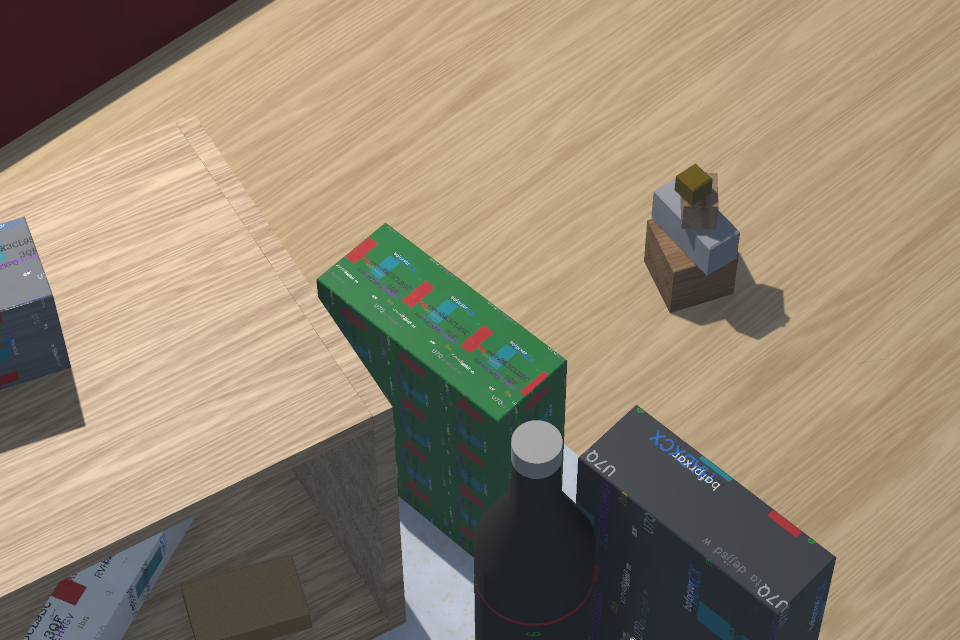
Is the box near <443, 376> in excess of 1 m from the lens? Yes or no?
Yes.
How far away from the viewer does the bottle near <534, 550> sit?
Around 1.5 m.
Can you see whether point <633, 118> or point <598, 561> is farther from the camera?
Point <633, 118>.
Estimate the distance from the camera to the block near <693, 184>.
Around 1.7 m.
